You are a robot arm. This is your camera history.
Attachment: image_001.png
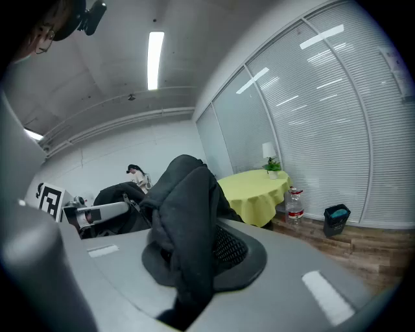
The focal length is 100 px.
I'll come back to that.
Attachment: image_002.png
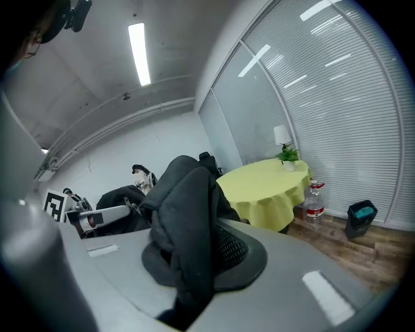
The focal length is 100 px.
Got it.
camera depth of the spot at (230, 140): 2.03 m
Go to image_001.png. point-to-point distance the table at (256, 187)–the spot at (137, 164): 3.11 m
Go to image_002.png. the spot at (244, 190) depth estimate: 0.74 m
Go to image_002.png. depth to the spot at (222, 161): 2.74 m
